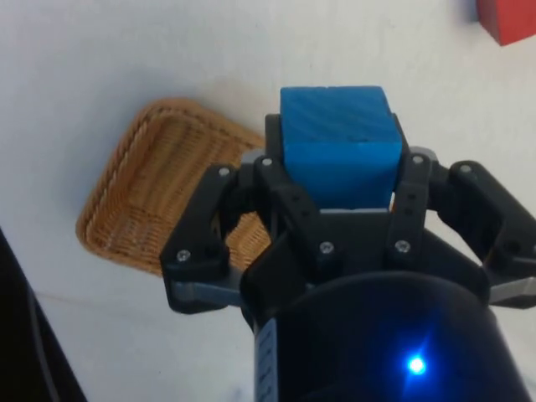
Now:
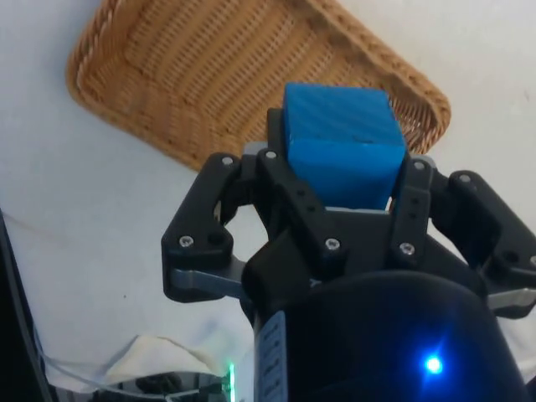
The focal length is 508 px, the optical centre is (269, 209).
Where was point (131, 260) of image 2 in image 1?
[158, 345]
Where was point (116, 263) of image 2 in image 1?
[146, 347]
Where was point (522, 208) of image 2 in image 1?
hidden
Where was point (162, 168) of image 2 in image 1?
hidden
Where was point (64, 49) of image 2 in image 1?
[80, 197]
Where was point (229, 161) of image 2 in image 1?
moved
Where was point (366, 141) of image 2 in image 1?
moved
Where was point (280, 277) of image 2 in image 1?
moved
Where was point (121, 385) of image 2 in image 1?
out of view
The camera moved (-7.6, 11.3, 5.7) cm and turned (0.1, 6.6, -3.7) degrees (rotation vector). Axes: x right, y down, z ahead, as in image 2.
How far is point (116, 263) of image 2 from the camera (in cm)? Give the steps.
Same point in image 1: (146, 347)
Lens distortion: small
Corrected for the turn = (146, 347) rotated by (-0.1, -6.6, 3.7) degrees = (73, 343)
Parallax in y = 343 - 263 = 80 px
Pixels from centre = 343 - 209 = 134 px
Depth = (focal length * move down - pixels from centre * move ahead) / parallax = (508 * 11.3 - 134 * 5.7) / 80 = (5740.4 - 763.8) / 80 = 4976.6 / 80 = 62.2 cm
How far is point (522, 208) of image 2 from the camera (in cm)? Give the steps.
Same point in image 1: hidden, so can't triangulate
Depth by eye ≈ 61.9 cm
